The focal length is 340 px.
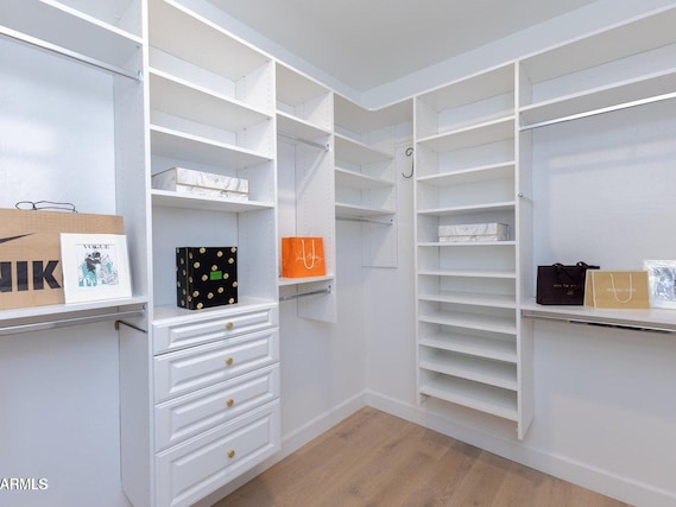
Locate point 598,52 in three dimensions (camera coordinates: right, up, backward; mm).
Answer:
(1387, 1069, -1776)

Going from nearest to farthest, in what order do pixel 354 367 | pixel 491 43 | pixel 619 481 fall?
1. pixel 619 481
2. pixel 491 43
3. pixel 354 367

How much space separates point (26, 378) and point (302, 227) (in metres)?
1.51

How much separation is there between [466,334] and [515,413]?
0.60 m

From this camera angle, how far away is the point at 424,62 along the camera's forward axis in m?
2.53

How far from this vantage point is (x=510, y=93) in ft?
7.23

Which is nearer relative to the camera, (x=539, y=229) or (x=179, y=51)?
(x=179, y=51)

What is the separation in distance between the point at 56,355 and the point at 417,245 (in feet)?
6.53

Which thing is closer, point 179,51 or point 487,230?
point 179,51

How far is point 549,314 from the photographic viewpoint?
184cm

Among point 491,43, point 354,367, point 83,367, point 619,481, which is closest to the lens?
point 83,367

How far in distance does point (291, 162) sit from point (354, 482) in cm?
207

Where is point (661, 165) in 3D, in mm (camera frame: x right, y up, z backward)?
(1687, 459, -1736)

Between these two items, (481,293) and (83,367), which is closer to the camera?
(83,367)

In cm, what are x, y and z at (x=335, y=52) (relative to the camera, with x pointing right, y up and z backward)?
(-1, 143, -240)

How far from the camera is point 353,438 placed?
2.48 meters

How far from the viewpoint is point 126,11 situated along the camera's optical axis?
1414 millimetres

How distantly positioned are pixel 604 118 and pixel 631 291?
3.24ft

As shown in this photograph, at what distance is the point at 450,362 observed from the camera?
7.53 ft

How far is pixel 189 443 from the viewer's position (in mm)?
1389

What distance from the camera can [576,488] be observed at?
1.94m

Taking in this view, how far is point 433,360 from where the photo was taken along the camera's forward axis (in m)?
2.34

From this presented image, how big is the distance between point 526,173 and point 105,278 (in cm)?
222
